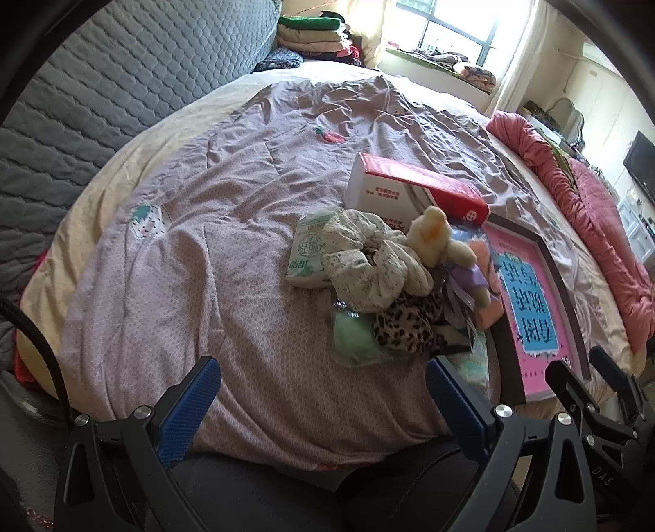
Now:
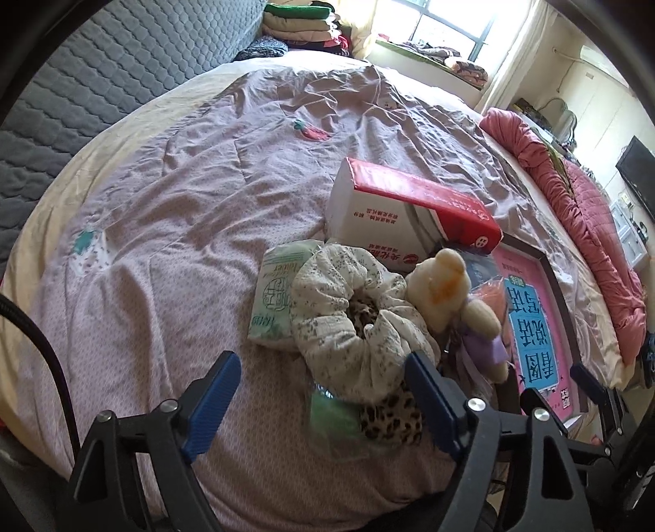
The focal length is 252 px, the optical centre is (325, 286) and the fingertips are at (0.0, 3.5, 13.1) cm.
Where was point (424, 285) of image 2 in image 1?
[416, 232]
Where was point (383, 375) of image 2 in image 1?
[387, 282]
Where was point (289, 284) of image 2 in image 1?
[318, 237]
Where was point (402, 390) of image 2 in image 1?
[404, 306]
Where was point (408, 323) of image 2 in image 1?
[405, 253]
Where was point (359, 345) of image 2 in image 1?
[370, 269]
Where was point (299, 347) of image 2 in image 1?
[326, 273]
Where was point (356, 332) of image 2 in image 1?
[368, 262]
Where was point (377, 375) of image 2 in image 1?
[383, 285]
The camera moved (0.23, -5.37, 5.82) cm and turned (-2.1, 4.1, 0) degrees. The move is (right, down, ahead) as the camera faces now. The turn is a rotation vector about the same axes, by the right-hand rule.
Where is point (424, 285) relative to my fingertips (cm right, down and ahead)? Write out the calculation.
Match in image 1: (416, 232)
Lens distortion: too large to triangulate
Depth ≈ 14.9 cm
Right of the camera ≈ 6.2 cm
Down from the camera ≈ 0.0 cm
Offset = (right, down, depth) - fingertips = (6.2, 0.0, 14.9) - (0.0, 3.5, 13.1) = (6.2, -3.5, 1.8) cm
Is that point where the fingertips would close? no
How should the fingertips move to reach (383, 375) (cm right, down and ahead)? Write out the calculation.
Match in image 1: (387, 282)
Lens distortion: small
With the camera's turn undone = (387, 282) rotated by (2.1, -4.1, 0) degrees = (368, 273)
Shift in y = 273 - 375 = -102 px
Pixels from centre = 273 - 286 = -13 px
Depth = (focal length × move down - pixels from centre × move ahead) / shift = (252 × (-5.37) - (-13) × 5.82) / (-102) = (-1353.24 - (-75.66)) / (-102) = -1277.58 / (-102) = 12.5 cm
Right of the camera ≈ 3.1 cm
Down from the camera ≈ 4.8 cm
Offset = (right, down, depth) - fingertips = (3.1, 4.8, 12.5) - (0.0, 3.5, 13.1) = (3.1, 1.3, -0.6) cm
Is that point where the fingertips would close? maybe
